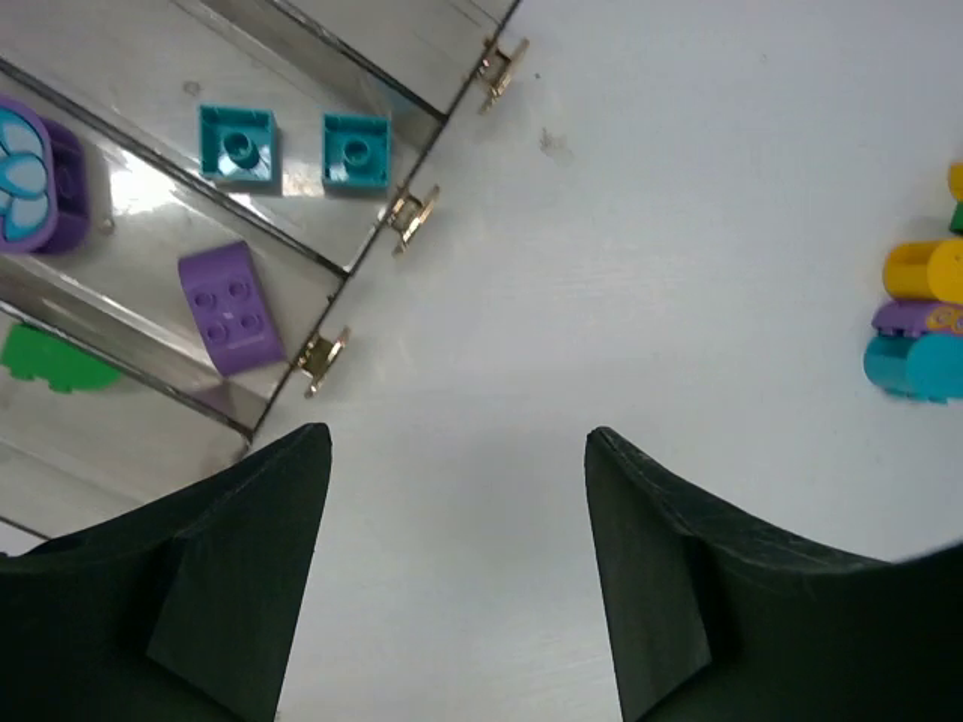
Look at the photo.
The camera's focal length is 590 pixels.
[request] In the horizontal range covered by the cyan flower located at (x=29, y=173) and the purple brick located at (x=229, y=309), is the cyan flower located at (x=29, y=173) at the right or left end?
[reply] left
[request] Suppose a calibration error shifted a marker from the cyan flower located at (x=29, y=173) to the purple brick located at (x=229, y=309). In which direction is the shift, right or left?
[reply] right
